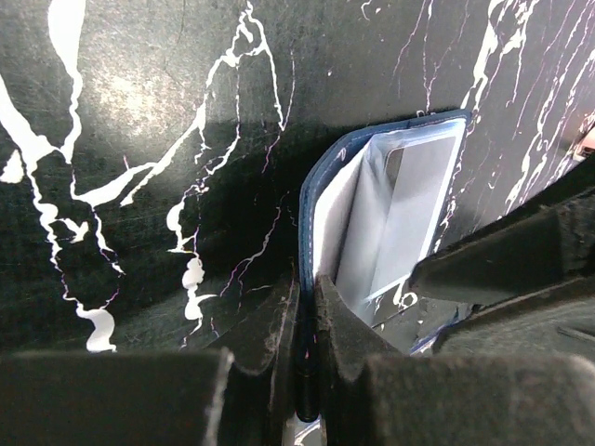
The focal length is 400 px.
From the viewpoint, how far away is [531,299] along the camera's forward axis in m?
0.11

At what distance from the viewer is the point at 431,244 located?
10.95 inches

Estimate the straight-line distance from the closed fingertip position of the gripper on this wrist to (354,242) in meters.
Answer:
0.04

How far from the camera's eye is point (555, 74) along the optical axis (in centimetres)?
28.6

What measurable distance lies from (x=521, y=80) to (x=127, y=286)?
258 millimetres

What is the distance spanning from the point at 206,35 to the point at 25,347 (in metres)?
0.10

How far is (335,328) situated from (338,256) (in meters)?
0.10

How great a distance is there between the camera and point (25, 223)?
10.1 centimetres

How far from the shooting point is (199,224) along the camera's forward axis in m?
0.14

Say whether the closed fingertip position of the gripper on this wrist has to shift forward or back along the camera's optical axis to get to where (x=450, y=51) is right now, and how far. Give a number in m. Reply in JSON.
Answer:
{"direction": "forward", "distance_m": 0.037}

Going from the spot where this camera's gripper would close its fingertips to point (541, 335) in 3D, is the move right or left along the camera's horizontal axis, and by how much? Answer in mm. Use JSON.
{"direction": "right", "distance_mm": 66}

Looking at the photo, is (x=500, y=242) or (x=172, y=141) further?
(x=500, y=242)

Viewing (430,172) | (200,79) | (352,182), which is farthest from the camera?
(430,172)

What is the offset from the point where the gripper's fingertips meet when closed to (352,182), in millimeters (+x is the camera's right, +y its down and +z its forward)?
(20, -36, 16)

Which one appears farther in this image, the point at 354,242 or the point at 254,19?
the point at 354,242

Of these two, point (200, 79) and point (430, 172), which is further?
point (430, 172)

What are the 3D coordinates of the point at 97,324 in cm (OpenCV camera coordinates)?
(-6.3, 3.2, 12.8)

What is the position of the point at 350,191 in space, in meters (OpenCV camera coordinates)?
(0.022, -0.013, 0.166)

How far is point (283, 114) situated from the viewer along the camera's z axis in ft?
0.45

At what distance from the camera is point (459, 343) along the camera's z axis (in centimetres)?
11.7

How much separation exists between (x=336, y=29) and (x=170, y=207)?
3.20 inches

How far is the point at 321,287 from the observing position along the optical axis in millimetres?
121

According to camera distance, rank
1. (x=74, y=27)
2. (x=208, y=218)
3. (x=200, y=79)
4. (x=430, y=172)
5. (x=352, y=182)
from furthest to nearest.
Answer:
(x=430, y=172), (x=352, y=182), (x=208, y=218), (x=200, y=79), (x=74, y=27)

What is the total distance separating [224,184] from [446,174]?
0.14m

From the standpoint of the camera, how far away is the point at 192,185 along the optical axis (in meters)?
0.13

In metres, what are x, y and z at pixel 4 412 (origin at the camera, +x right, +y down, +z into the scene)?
(-0.022, 0.015, 0.031)

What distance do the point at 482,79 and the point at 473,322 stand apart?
0.16 meters
